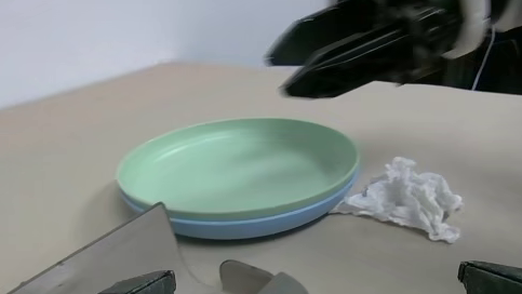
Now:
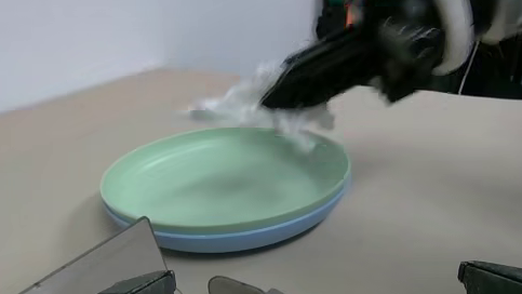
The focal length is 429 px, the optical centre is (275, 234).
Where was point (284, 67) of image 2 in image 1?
moved
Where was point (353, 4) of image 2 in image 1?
moved
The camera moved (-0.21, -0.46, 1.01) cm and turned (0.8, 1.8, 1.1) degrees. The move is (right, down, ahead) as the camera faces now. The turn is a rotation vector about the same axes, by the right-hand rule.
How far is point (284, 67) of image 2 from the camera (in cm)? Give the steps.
In image 1: it moved, so can't triangulate
Estimated depth ≈ 26.8 cm
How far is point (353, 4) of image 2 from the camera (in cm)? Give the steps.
In image 1: it moved, so can't triangulate
Estimated depth ≈ 24.1 cm
